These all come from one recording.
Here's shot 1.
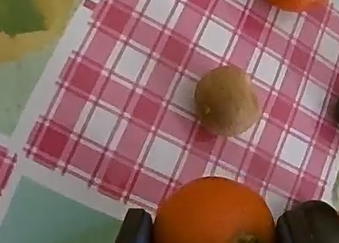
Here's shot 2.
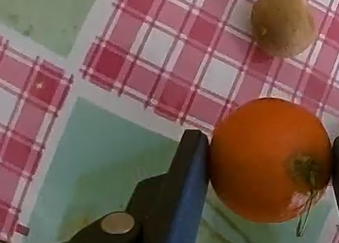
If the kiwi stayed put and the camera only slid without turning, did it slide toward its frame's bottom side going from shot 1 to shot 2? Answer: yes
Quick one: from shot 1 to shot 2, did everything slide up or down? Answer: up
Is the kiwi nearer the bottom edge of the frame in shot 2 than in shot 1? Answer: no
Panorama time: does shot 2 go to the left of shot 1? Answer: yes
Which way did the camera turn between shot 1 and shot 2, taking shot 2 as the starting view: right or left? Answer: right
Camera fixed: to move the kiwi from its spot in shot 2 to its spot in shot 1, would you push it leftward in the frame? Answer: yes
